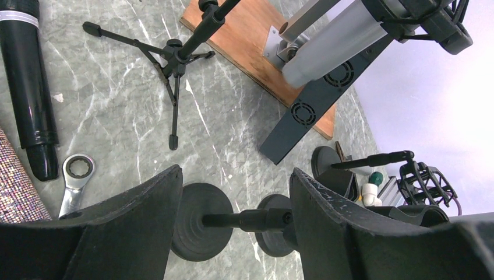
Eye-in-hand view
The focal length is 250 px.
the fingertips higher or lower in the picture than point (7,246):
higher
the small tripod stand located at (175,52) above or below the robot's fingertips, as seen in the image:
above
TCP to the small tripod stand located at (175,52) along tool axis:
214 mm
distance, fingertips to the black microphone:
300 mm
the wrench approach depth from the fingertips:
59 mm
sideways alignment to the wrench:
184 mm to the left
